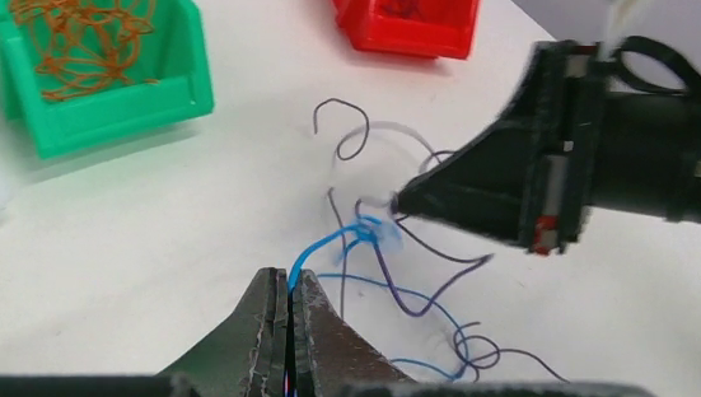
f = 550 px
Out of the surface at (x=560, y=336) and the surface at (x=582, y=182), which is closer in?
surface at (x=582, y=182)
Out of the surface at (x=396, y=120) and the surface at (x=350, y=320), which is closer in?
surface at (x=350, y=320)
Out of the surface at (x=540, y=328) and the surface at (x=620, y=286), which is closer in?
surface at (x=540, y=328)
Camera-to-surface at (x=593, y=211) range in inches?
20.9
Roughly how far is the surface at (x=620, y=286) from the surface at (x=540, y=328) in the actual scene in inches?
4.4
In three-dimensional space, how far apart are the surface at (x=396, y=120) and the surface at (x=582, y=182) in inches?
10.1
